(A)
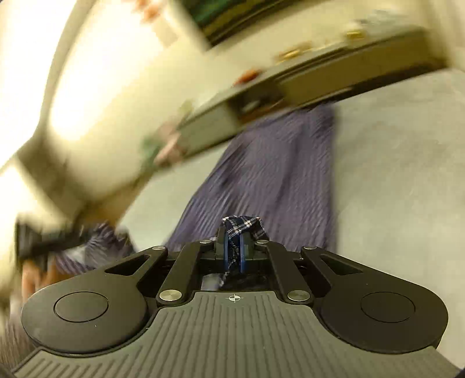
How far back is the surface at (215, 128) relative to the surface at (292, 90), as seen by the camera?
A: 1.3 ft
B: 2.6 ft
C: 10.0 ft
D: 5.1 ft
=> A: 1.3 ft
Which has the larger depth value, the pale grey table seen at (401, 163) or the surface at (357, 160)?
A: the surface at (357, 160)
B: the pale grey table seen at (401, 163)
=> A: the surface at (357, 160)
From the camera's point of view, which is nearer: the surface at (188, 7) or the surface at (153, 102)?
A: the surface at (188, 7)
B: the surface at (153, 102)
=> A: the surface at (188, 7)
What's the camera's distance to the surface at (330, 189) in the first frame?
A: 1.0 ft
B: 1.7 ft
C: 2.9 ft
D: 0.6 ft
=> A: 1.0 ft
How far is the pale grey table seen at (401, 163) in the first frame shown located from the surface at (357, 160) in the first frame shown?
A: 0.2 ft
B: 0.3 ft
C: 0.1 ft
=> B: 0.3 ft
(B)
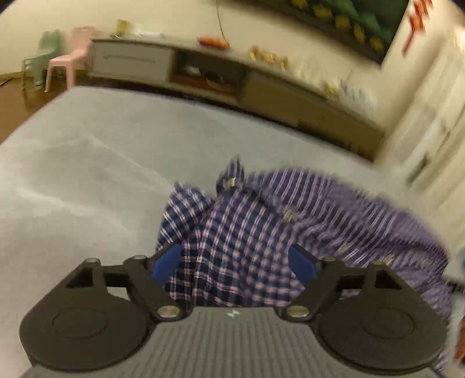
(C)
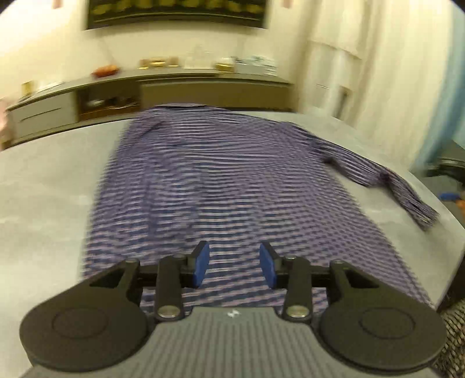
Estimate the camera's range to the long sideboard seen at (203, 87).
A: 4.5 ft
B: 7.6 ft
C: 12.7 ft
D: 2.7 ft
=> A: 4.5 ft
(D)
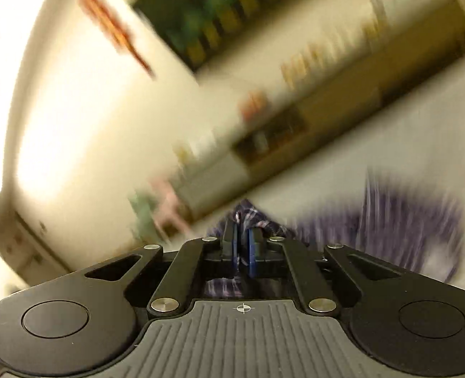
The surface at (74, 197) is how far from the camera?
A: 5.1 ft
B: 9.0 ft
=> B: 9.0 ft
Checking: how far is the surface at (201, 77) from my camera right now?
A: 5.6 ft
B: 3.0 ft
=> A: 5.6 ft
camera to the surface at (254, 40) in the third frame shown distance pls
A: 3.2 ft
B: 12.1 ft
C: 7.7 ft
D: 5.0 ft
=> D: 5.0 ft
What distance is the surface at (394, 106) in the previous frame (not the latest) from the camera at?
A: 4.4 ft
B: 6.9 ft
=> A: 4.4 ft
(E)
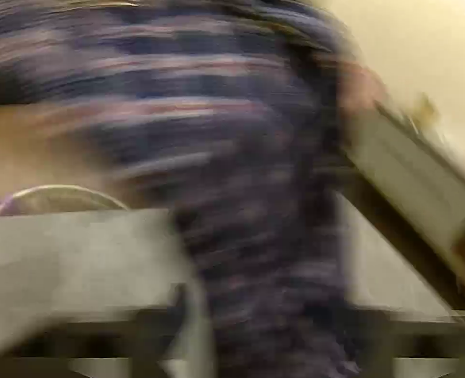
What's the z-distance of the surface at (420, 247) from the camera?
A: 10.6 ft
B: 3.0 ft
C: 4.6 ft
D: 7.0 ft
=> C: 4.6 ft
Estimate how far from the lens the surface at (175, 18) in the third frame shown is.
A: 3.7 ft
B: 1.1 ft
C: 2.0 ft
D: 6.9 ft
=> A: 3.7 ft
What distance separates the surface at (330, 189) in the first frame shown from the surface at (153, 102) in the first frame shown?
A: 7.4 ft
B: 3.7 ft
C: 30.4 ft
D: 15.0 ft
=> A: 7.4 ft
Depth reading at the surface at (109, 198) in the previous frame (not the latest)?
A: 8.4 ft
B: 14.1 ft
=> A: 8.4 ft
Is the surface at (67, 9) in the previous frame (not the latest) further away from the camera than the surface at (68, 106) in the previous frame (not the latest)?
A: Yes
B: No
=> B: No
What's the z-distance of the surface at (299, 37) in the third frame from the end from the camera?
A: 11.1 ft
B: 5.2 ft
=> B: 5.2 ft
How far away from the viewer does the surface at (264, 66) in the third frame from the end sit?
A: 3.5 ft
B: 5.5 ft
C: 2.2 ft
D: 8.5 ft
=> B: 5.5 ft
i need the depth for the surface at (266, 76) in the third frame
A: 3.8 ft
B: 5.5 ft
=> B: 5.5 ft
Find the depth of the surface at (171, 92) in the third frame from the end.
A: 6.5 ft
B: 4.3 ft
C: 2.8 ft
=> B: 4.3 ft
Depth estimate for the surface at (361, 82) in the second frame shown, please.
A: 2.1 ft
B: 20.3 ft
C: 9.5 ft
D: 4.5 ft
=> D: 4.5 ft
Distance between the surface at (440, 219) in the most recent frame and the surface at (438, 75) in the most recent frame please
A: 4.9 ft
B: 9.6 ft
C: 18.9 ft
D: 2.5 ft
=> D: 2.5 ft
